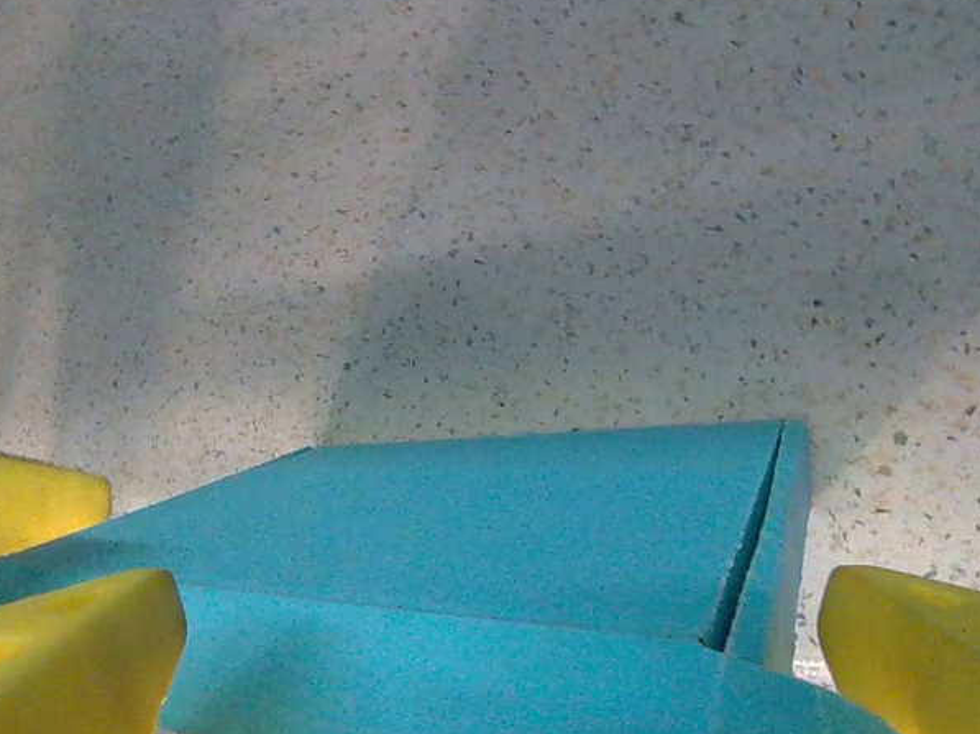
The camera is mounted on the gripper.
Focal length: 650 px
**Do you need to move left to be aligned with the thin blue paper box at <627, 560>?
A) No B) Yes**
A

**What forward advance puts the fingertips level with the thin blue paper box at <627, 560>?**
1.8 cm.

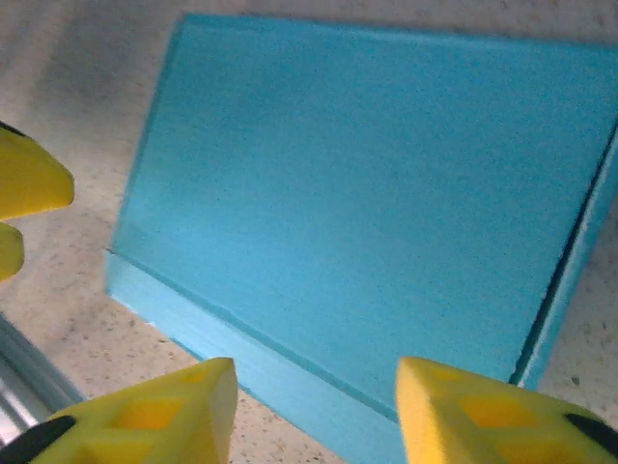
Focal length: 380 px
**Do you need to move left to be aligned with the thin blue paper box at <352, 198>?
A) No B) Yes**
A

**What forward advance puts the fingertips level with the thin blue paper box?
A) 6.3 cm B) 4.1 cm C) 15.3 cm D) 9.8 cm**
A

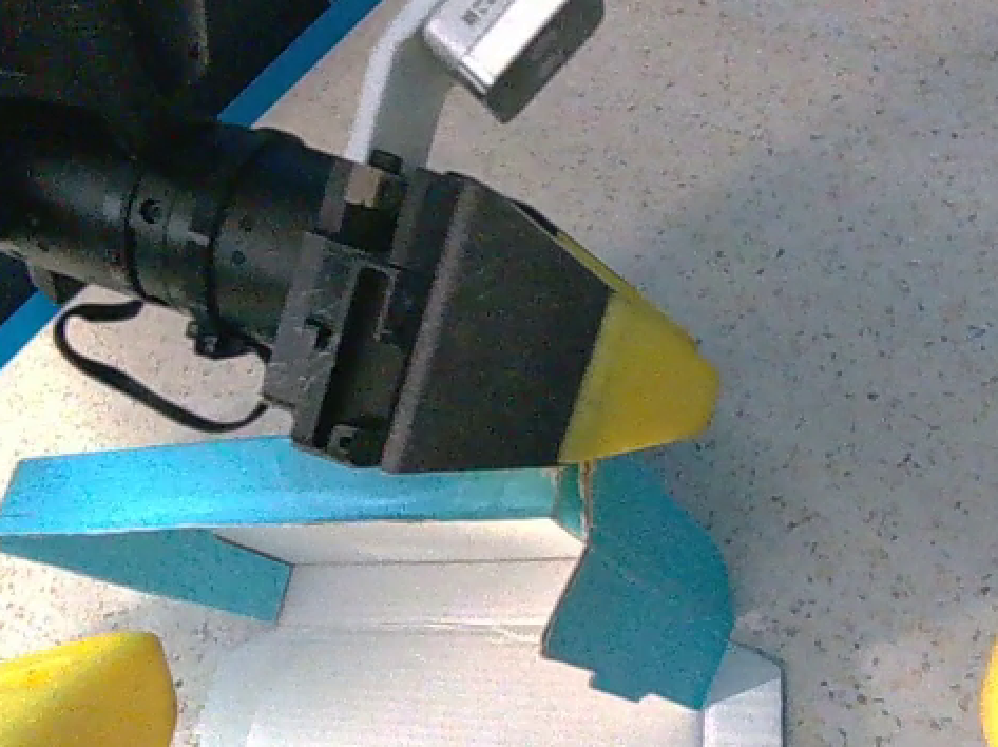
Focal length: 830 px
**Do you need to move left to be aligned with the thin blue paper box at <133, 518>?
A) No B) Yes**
B

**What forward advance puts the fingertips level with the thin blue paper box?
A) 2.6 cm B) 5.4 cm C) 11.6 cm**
C

